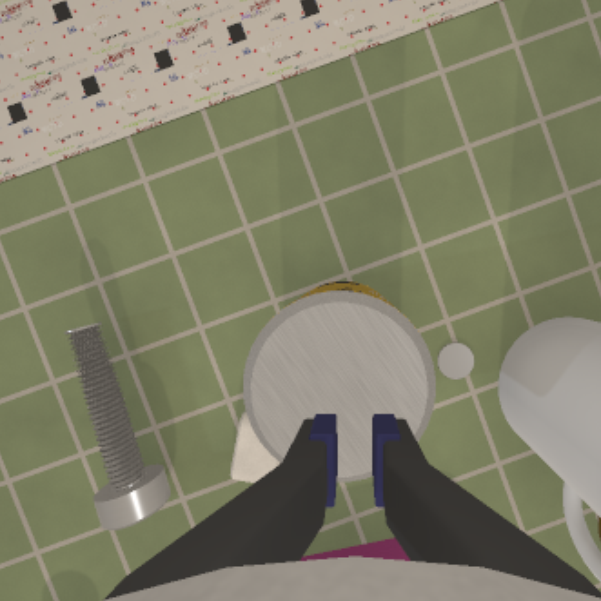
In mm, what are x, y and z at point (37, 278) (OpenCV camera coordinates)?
(-161, -15, 285)

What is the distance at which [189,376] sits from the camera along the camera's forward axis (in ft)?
0.913

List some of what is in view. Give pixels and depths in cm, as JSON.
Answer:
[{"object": "can", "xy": [338, 373], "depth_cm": 15.5}, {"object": "coin", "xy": [456, 360], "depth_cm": 25.4}, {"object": "bolt", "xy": [117, 440], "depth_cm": 25.8}]

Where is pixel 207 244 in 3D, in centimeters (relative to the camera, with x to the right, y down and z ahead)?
(-5.5, -3.6, 27.0)

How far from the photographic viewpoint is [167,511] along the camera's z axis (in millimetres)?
288

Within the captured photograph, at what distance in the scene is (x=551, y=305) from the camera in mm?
245

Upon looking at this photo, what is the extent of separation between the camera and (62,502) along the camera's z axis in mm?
295

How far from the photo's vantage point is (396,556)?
0.254 metres

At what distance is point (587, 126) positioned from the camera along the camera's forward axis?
233 mm

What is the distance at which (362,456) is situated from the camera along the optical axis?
0.156 metres

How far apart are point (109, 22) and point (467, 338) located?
1359 millimetres

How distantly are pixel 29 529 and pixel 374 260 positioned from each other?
0.920 ft

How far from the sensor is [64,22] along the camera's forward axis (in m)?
1.188
